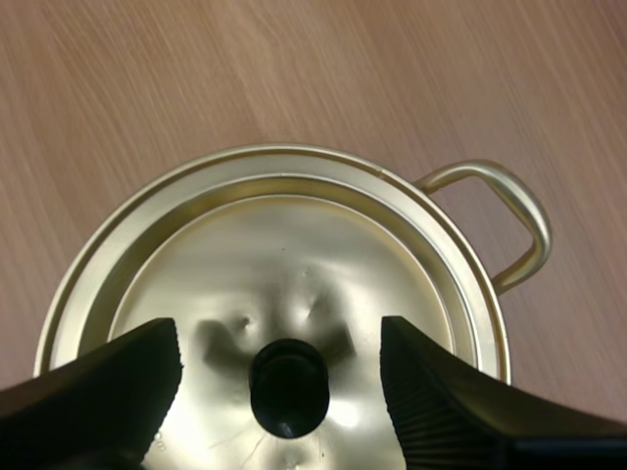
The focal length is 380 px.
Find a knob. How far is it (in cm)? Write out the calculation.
Location: (289, 386)
Opposite edges: (286, 339), (292, 437)
Size in the image = √((292 − 286)² + (437 − 339)²) = 98 px
Physical size ≈ 3.0 cm
Distance = focal length × physical size / size in the image = 380 × 3.0 / 98 = 11.6 cm
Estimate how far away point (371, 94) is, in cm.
23.4
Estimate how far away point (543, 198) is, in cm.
23.3
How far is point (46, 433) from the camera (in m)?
0.067
